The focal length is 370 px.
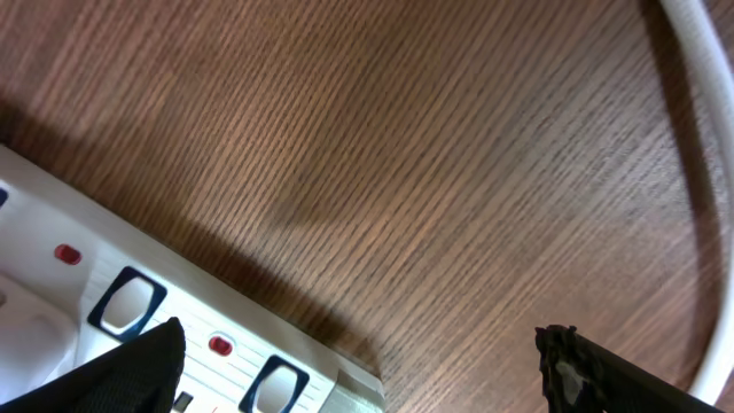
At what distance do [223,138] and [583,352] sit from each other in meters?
0.121

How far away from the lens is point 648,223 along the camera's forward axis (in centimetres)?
13.5

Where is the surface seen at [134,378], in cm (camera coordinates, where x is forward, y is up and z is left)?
(7.5, -3.5, 4.6)

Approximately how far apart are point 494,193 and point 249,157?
0.288 ft

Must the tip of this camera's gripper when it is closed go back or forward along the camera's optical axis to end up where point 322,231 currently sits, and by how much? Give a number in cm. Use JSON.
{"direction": "forward", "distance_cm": 4.1}

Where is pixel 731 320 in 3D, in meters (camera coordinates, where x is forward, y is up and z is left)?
(0.140, -0.044, -0.139)

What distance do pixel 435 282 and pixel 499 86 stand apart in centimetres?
7.3

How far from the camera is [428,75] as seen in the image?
4.92 inches

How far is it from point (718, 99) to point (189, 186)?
0.603ft

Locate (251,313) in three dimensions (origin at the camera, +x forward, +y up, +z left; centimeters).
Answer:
(13.1, -3.8, 3.9)

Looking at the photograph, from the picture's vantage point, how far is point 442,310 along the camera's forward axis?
14.2 centimetres

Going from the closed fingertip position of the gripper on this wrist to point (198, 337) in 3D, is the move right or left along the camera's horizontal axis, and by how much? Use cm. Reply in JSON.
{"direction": "left", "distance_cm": 5.3}

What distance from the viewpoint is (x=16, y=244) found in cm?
11.0

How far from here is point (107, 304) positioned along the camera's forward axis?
0.375 ft

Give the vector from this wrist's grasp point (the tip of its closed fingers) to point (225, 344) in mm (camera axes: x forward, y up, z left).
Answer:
(26, -11, 45)

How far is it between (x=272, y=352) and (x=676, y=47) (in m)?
0.169

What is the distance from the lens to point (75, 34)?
122 millimetres

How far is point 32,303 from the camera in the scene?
0.099 meters

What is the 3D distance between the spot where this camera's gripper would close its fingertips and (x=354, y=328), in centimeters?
5.0

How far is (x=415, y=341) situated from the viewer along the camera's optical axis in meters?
0.144

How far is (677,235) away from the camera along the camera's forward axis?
13.6 centimetres

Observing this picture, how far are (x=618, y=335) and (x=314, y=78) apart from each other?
15.1 cm
